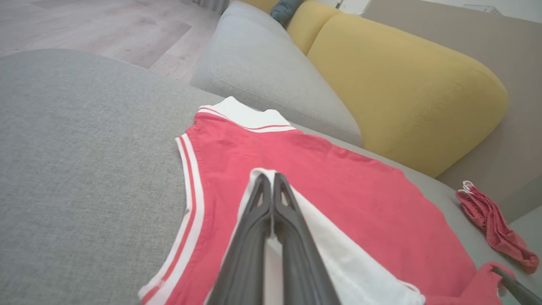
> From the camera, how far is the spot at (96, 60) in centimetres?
29.3 cm.
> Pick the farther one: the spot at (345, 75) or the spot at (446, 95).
The spot at (345, 75).
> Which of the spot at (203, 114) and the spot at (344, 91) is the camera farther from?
The spot at (344, 91).
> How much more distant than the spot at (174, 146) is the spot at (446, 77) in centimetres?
33.7 cm.
